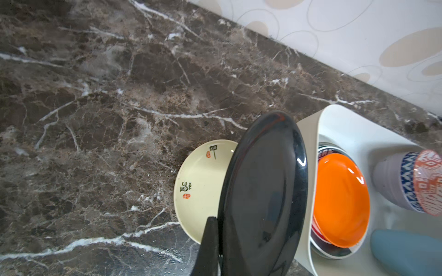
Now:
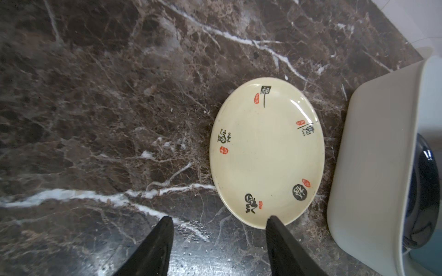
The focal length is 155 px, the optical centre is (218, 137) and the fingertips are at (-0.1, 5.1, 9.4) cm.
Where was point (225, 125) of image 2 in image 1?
[186, 178]
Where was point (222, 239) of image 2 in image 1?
[192, 259]
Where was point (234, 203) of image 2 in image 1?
[196, 232]
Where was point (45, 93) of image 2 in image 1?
[72, 182]
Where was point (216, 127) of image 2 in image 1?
[178, 182]
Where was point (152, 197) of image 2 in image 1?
[140, 236]
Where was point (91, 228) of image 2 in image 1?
[102, 261]
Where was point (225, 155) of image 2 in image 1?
[188, 199]
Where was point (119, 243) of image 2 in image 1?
[120, 269]
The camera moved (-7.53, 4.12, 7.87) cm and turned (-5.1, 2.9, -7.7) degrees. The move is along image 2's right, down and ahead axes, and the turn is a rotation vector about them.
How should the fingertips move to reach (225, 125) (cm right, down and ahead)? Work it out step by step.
In image 1: (186, 178)
Lens distortion: small
Without the rotation = (186, 178) rotated by (5.1, -2.9, 7.7) degrees = (174, 159)
Parallax in x = 174 - 225 = -51 px
Pixels from centre = 174 - 218 = -44 px
Depth = (focal length × move right - pixels from centre × move ahead) / parallax = (155 × (-7.53) - (-44) × 7.87) / (-51) = (-1167.15 - (-346.28)) / (-51) = -820.87 / (-51) = 16.1 cm
Right of the camera = (x - centre x) × depth / focal length = (225 - 218) × 16.1 / 155 = 0.7 cm
Down from the camera = (y - centre y) × depth / focal length = (125 - 137) × 16.1 / 155 = -1.2 cm
From the fingertips = (right, down, depth) - fingertips = (0.7, -1.2, 16.1) - (-0.1, 5.1, 9.4) = (0.8, -6.3, 6.7) cm
Between the fingers? no
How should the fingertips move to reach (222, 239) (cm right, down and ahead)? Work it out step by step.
In image 1: (192, 259)
Lens distortion: small
Without the rotation = (192, 259) rotated by (5.1, -2.9, 7.7) degrees = (171, 235)
Parallax in x = 171 - 222 = -51 px
Pixels from centre = 171 - 218 = -47 px
Depth = (focal length × move right - pixels from centre × move ahead) / parallax = (155 × (-7.53) - (-47) × 7.87) / (-51) = (-1167.15 - (-369.89)) / (-51) = -797.26 / (-51) = 15.6 cm
Right of the camera ≈ 0.4 cm
Down from the camera ≈ 9.6 cm
From the fingertips = (right, down, depth) - fingertips = (0.4, 9.6, 15.6) - (-0.1, 5.1, 9.4) = (0.5, 4.5, 6.2) cm
Between the fingers? no
